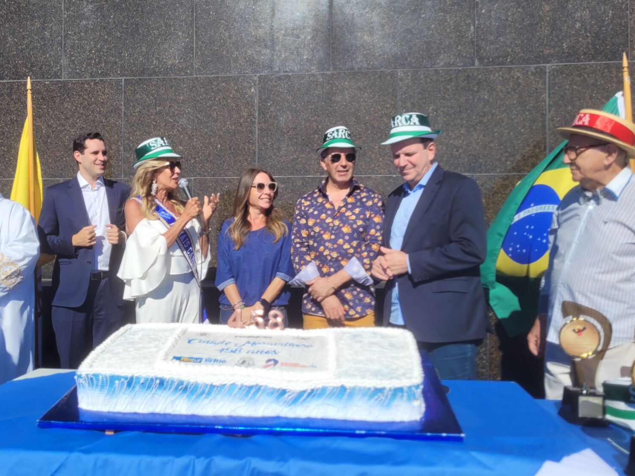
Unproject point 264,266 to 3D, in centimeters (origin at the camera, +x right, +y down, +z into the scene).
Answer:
(-37, 20, 397)

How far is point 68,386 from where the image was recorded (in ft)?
7.31

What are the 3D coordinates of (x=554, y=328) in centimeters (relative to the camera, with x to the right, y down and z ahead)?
(115, 44, 285)

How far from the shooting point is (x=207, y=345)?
1.90 m

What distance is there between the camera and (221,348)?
1871mm

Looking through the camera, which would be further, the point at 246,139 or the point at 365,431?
the point at 246,139

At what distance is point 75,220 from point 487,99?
378 cm

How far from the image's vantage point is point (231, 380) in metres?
1.65

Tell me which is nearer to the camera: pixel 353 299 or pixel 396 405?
pixel 396 405

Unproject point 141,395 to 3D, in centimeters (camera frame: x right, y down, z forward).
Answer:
(-53, 47, 169)

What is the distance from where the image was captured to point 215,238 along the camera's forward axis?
216 inches

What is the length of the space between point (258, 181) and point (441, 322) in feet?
5.34

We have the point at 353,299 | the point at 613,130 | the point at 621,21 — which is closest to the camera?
the point at 613,130

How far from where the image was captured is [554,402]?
223 cm

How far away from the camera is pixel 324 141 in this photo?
430 cm

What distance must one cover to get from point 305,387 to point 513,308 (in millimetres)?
3045

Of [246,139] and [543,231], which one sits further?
[246,139]

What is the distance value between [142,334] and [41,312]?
3.54m

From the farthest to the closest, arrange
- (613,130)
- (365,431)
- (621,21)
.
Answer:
(621,21)
(613,130)
(365,431)

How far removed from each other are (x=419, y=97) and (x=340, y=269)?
238cm

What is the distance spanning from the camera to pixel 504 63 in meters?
5.41

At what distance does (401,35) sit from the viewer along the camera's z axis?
5.48 metres

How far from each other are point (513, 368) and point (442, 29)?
313 cm
